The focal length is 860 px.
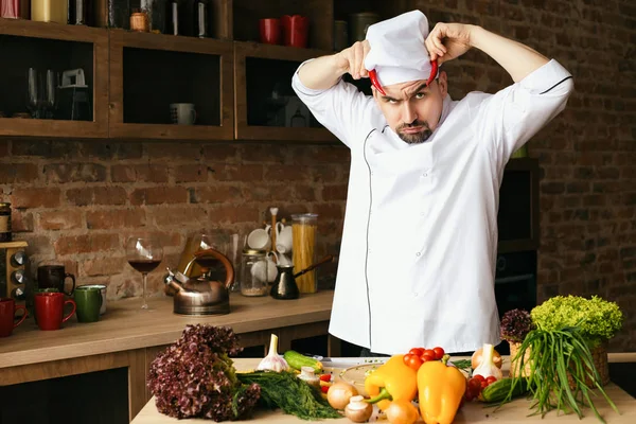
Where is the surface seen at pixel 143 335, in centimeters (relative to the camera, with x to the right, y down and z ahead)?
(-59, 42, 291)

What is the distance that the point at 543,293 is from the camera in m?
5.10

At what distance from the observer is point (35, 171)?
11.0 feet

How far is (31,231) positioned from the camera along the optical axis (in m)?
3.34

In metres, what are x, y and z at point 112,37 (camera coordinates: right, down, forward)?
(-0.75, -0.64, 3.15)

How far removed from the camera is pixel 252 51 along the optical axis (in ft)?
11.8

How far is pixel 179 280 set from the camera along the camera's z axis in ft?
10.8

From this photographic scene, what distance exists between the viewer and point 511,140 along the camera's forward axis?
2635 mm

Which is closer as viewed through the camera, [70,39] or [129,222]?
[70,39]

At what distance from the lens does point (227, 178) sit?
12.9 ft

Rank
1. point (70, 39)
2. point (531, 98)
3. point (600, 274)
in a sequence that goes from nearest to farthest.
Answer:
point (531, 98), point (70, 39), point (600, 274)

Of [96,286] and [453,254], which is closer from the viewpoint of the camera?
[453,254]

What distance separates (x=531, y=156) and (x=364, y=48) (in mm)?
2701

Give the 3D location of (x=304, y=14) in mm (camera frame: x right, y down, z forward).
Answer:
(-62, -923, 4000)

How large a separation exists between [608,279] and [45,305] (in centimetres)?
380

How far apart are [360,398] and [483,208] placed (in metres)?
1.06

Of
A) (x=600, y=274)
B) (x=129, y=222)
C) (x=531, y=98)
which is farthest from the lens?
(x=600, y=274)

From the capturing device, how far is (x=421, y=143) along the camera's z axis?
2656 mm

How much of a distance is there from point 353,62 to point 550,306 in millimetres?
1038

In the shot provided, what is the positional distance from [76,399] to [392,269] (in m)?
1.15

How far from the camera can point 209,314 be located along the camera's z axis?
3242mm

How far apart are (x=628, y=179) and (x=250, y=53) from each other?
10.4 ft
